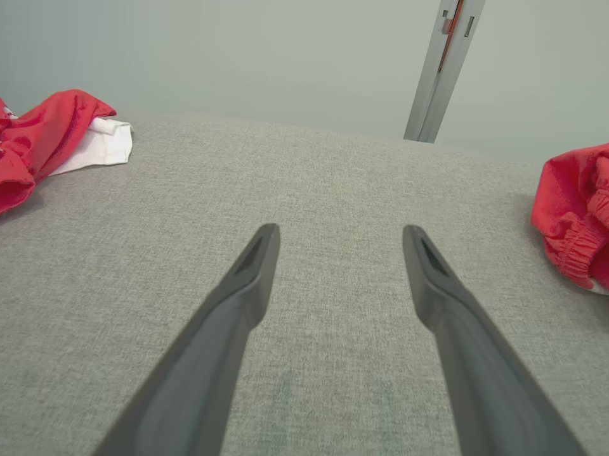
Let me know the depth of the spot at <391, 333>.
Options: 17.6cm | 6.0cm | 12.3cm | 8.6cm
17.6cm

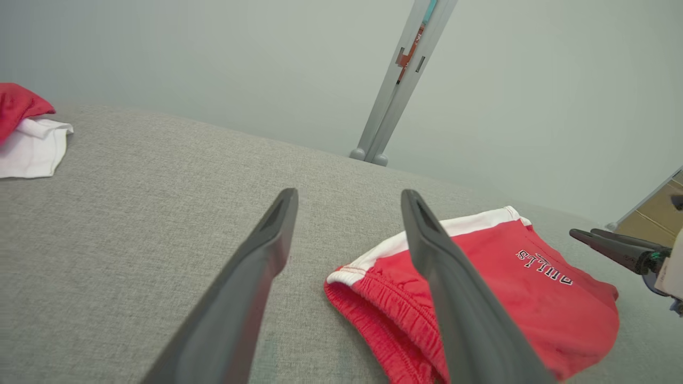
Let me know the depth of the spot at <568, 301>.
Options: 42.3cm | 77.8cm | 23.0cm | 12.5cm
23.0cm

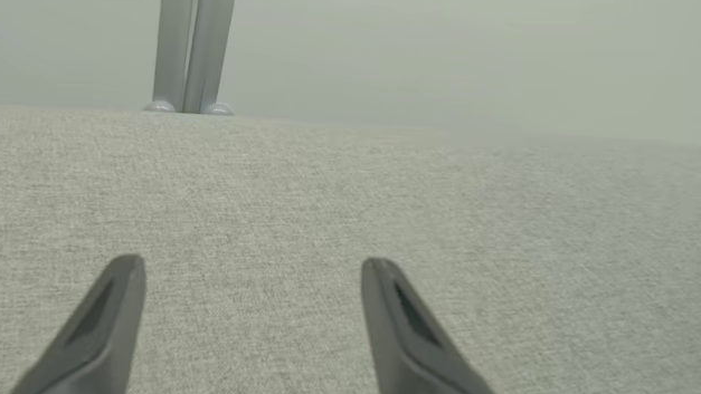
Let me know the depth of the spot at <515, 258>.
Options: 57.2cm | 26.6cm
26.6cm

